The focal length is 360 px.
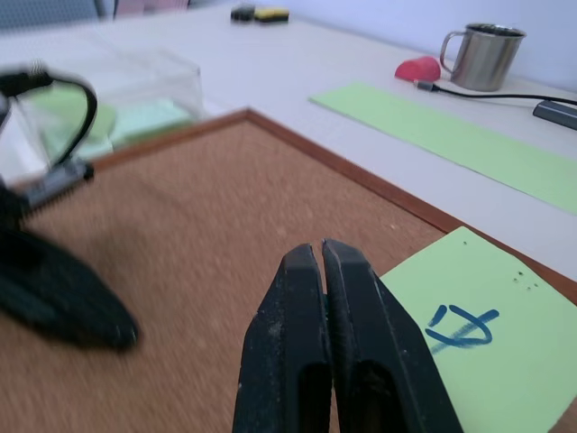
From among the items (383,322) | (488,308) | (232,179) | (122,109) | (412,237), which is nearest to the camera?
(383,322)

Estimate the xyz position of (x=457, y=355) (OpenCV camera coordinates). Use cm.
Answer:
(5.4, 4.2, 10.9)

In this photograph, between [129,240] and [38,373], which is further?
[129,240]

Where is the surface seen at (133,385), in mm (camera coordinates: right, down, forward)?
(-63, 70, 148)

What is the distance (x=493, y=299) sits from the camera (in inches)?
5.57

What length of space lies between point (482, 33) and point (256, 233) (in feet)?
1.429

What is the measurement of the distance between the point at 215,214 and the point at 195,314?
78 millimetres

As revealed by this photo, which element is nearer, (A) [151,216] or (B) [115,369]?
(B) [115,369]

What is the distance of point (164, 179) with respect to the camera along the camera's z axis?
0.263 metres

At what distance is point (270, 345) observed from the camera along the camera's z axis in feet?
0.205

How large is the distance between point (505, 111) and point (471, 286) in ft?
1.287

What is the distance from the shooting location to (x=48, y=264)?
156 millimetres

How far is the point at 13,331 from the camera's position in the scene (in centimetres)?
16.4

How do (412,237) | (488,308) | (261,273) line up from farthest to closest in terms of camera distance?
1. (412,237)
2. (261,273)
3. (488,308)

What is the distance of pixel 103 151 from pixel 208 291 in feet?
0.590

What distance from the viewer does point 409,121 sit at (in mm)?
394

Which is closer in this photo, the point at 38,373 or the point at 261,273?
the point at 38,373

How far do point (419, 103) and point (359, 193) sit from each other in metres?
0.249

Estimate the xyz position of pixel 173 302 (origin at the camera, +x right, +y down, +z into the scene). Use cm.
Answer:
(-5.6, 4.2, 18.1)

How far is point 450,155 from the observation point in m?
0.337

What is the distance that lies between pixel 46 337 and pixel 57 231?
7.8 centimetres

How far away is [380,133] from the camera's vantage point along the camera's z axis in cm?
36.6

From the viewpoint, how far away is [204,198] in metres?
0.248
